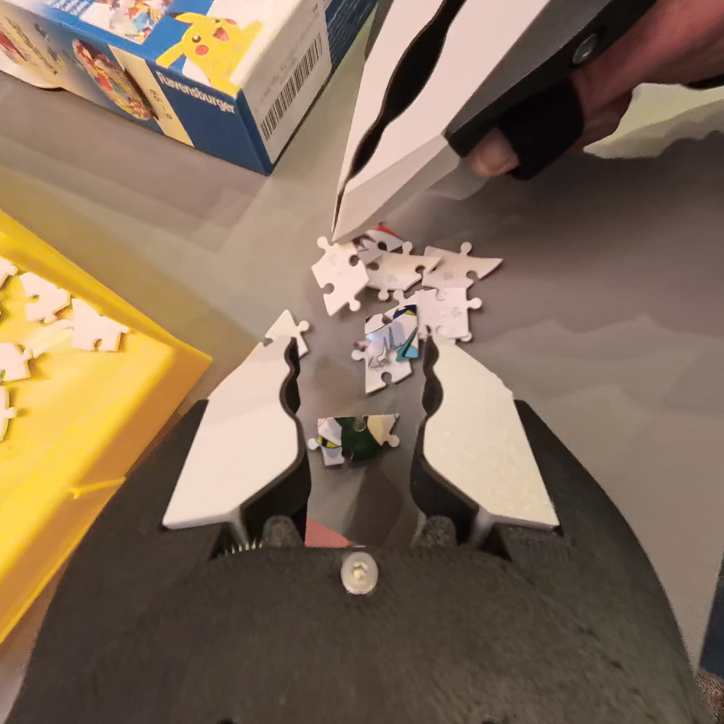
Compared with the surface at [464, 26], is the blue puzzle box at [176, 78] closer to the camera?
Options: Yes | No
No
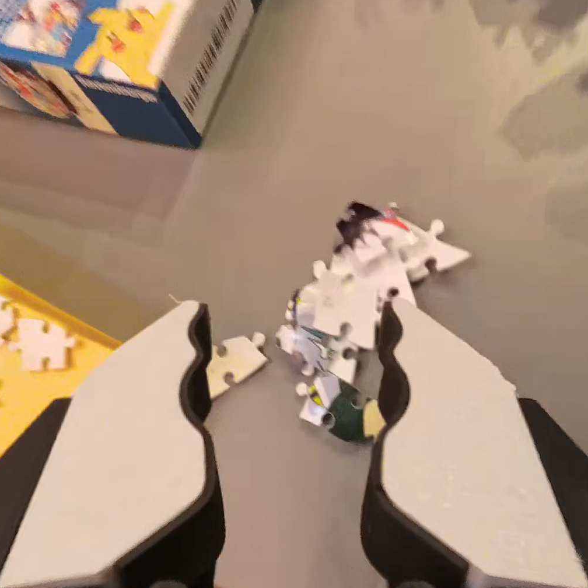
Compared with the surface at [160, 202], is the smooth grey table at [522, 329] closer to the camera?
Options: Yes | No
Yes
